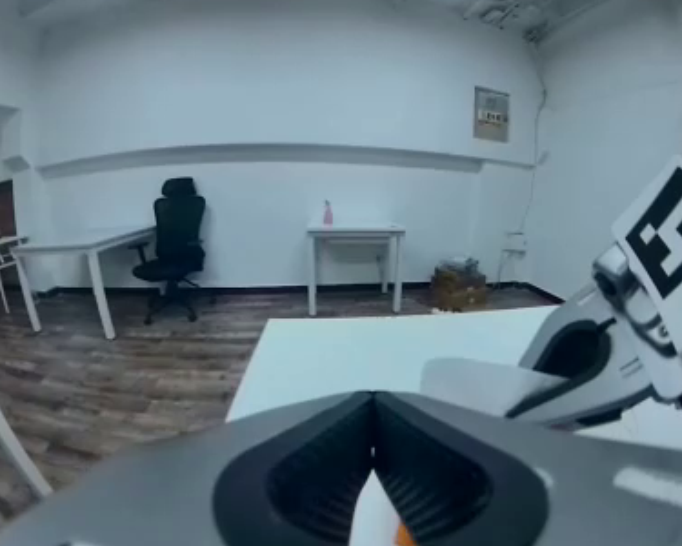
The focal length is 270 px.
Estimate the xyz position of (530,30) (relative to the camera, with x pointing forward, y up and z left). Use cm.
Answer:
(174.4, 235.9, -177.6)

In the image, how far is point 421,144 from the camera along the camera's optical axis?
2.131 m

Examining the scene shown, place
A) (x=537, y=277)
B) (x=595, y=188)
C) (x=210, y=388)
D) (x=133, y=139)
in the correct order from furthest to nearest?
(x=537, y=277)
(x=133, y=139)
(x=595, y=188)
(x=210, y=388)

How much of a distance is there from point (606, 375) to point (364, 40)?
8.536 feet

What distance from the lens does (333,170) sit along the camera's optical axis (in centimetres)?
220.5

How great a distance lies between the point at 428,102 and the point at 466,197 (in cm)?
92.0

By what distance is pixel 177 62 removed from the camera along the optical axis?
1759 mm

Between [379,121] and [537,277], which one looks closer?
[379,121]

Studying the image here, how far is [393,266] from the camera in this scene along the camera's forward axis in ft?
8.220

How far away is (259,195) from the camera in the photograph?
2223 millimetres

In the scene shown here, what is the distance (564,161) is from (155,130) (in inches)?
138.61

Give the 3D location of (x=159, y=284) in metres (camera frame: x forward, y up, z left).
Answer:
(2.338, -0.118, 1.679)

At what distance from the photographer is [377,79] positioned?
1940 mm

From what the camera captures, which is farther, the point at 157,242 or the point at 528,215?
the point at 528,215

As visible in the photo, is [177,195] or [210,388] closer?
[210,388]

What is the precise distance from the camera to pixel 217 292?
2448 mm

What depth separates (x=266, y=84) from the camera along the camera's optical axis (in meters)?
1.897

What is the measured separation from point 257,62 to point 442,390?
8.275 feet

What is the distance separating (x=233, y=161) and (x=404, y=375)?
2.259 meters

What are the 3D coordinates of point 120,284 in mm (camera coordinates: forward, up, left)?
(2315, -128, 2122)

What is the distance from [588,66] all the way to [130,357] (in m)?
4.002

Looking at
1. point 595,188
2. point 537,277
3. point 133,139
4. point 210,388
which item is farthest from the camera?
point 537,277

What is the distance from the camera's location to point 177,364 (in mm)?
1484
